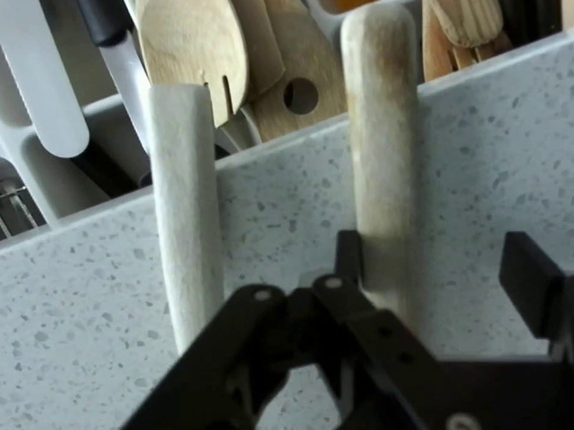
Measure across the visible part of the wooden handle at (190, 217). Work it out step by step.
True span ~ 1.9 cm
Edges: (157, 220), (218, 216)
Span in the image = sqrt((218 - 157)**2 + (220 - 216)**2) = 61 px
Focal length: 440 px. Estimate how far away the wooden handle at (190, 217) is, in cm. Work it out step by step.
Distance from the camera = focal length * true span / span in the image = 440 * 1.9 / 61 = 13.7 cm
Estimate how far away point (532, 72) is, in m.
0.155
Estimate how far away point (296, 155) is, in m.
0.156
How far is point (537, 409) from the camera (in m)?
0.083
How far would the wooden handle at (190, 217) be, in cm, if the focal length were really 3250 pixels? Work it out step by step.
Distance from the camera = focal length * true span / span in the image = 3250 * 1.9 / 61 = 101.2 cm
